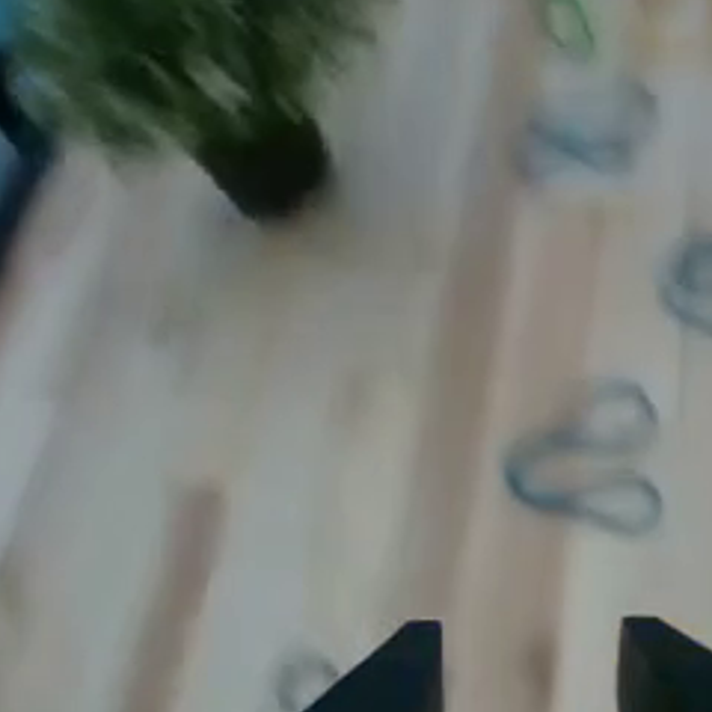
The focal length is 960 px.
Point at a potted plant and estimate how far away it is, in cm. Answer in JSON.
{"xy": [179, 51], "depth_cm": 43.9}
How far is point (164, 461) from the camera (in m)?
0.512
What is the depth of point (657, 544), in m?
0.408
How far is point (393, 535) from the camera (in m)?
0.447
